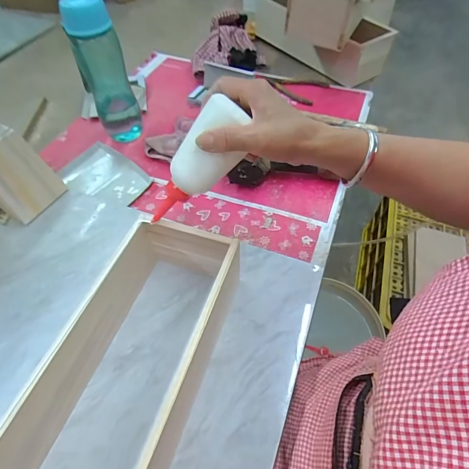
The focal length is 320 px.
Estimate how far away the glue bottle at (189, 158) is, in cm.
34.4
